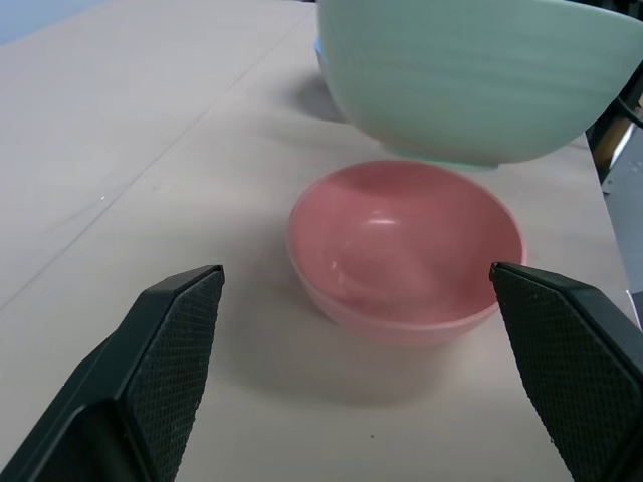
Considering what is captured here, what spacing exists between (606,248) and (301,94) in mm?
316

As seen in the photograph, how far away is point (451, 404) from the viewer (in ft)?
0.64

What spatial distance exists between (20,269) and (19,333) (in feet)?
0.18

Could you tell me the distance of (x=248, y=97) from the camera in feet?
1.41

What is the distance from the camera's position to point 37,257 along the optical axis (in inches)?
10.70

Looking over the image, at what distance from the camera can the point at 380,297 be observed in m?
0.24

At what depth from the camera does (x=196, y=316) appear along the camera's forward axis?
8.3 cm

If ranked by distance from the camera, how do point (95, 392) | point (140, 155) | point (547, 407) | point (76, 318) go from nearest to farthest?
point (95, 392) → point (547, 407) → point (76, 318) → point (140, 155)

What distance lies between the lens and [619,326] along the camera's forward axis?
0.07m

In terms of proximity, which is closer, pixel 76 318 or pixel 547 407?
pixel 547 407

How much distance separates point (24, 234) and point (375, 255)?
25.6 cm

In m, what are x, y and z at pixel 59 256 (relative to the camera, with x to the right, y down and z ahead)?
(-0.182, 0.010, 0.272)

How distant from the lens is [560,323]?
0.243 feet

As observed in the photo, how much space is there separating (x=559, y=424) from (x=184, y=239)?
0.25 meters

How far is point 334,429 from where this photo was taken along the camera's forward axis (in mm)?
191

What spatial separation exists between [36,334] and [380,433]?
20.5 cm

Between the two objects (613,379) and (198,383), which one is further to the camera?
(198,383)

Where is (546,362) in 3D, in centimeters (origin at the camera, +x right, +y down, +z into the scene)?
(4.5, 2.4, 7.8)

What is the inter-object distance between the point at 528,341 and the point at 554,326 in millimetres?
11

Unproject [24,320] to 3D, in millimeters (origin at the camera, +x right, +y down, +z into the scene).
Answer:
(-182, 48, 239)

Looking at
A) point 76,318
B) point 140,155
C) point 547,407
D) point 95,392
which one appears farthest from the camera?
point 140,155

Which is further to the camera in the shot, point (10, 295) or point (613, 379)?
point (10, 295)

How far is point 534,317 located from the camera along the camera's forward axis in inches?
3.27
